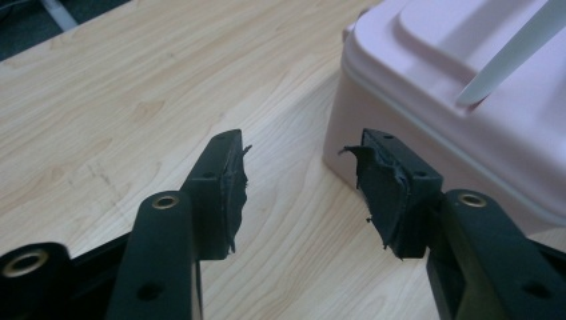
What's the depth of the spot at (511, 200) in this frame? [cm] 14
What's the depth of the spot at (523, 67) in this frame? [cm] 14
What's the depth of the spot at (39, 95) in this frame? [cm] 32
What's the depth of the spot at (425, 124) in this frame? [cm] 16
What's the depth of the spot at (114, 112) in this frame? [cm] 31
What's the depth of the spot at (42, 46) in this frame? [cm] 36
